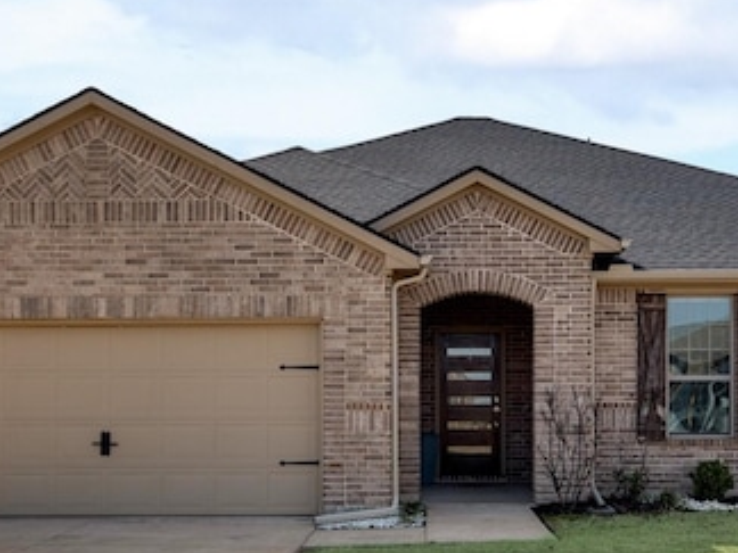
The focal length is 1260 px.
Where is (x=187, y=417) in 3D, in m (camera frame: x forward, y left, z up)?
(14.59, 2.07, -1.62)

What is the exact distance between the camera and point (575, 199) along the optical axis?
18.5m

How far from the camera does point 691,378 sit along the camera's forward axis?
15961 mm

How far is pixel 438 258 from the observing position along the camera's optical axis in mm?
15378

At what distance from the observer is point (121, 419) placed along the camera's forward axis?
14.6 metres

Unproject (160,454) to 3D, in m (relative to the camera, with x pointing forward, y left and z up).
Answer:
(14.58, 2.38, -2.03)

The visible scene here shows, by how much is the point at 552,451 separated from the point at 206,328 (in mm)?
4394

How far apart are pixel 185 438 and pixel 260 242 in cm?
242

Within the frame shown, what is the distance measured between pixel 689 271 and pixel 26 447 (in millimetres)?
8205

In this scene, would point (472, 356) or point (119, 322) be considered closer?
point (119, 322)

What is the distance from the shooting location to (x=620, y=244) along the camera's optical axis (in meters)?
14.9

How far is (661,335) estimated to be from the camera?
51.8 feet

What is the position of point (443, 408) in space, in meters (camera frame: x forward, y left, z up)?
(18.44, -1.09, -1.94)

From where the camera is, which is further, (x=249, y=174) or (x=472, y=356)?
(x=472, y=356)

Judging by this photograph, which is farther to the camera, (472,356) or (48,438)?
(472,356)

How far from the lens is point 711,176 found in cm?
1986

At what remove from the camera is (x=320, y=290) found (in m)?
14.3

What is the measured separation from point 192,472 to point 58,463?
155cm

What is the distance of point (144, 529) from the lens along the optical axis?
535 inches

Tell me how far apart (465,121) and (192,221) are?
9100 millimetres

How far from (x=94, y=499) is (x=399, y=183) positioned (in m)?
6.61
